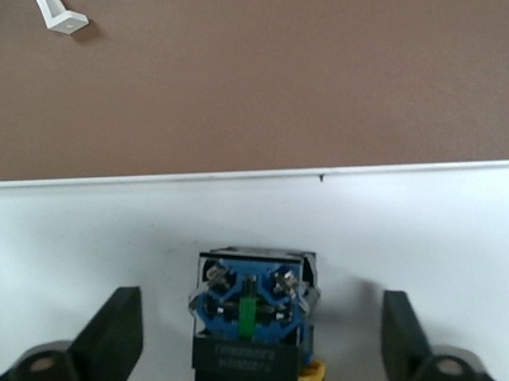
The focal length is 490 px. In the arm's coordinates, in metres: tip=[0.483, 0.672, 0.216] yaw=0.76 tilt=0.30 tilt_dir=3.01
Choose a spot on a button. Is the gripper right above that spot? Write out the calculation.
Button: at (253, 323)
Where the gripper would land: (266, 306)
Gap right in the image ≈ 0.001 m
Gap up in the image ≈ -0.001 m
Image right, in the arm's axes = (cos(yaw), sin(yaw)) = (cos(0.76), sin(0.76)) = (0.725, 0.689)
Image up, in the arm's axes = (-sin(yaw), cos(yaw)) = (-0.689, 0.725)
Move = gap right × image right + gap up × image up = 0.001 × (0.725, 0.689) + (-0.001) × (-0.689, 0.725) = (0.001, 0.000) m
Target = tip + move = (0.483, 0.672) + (0.001, 0.000) = (0.484, 0.672) m
Distance to move = √(0.001² + 0.000²) = 0.001 m
Lined up (within 0.02 m)? 0.001 < 0.02, so yes
